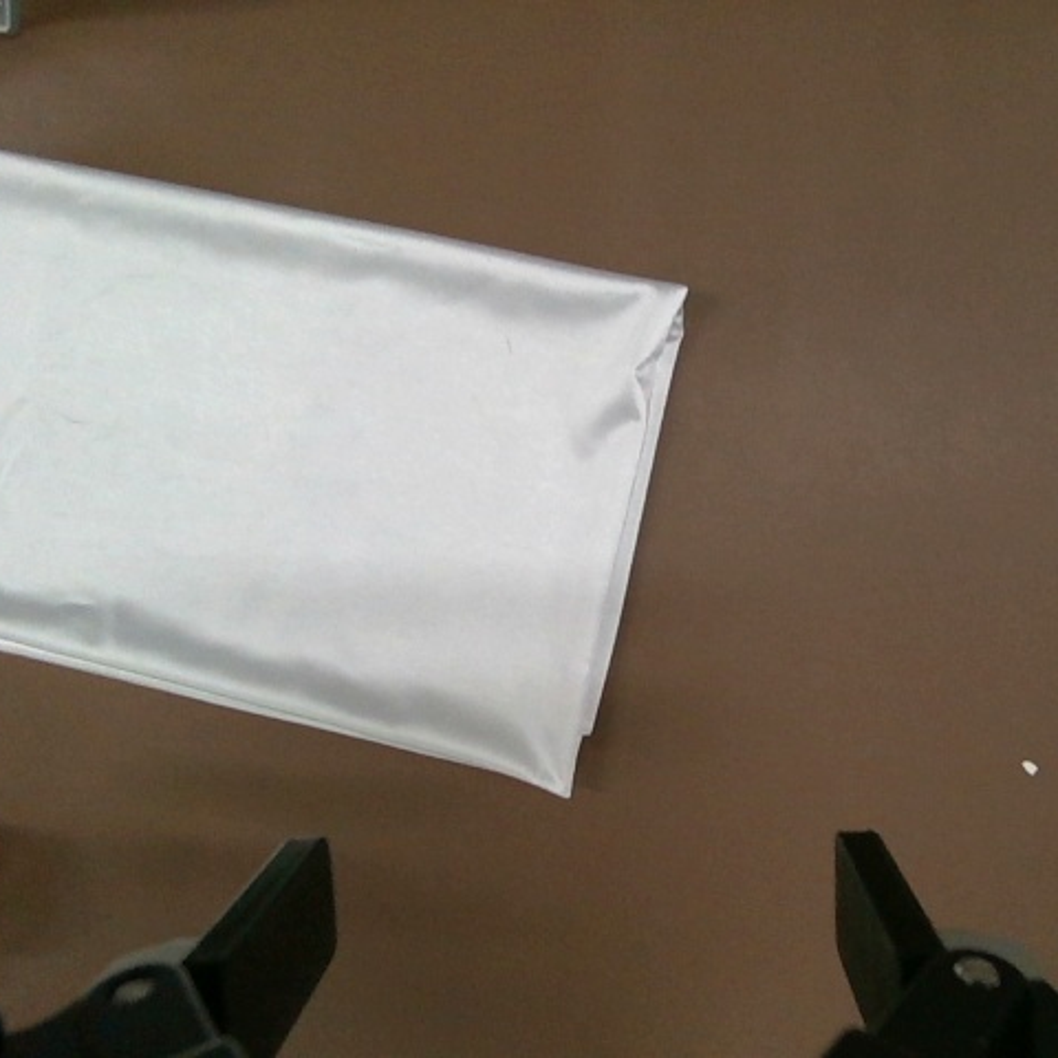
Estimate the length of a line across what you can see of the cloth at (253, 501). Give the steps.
True size ≈ 34.4 cm
Edges: (214, 701), (311, 215)
Size in pixels = √((311 − 214)² + (701 − 215)²) = 496 px
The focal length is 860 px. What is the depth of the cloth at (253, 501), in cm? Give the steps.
Depth = focal length × true size / size in pixels = 860 × 34.4 / 496 = 59.6 cm
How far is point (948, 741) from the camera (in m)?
0.56
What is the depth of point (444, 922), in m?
0.60
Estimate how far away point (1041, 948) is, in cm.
56.5
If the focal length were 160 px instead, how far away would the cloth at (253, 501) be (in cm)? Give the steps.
Depth = focal length × true size / size in pixels = 160 × 34.4 / 496 = 11.1 cm
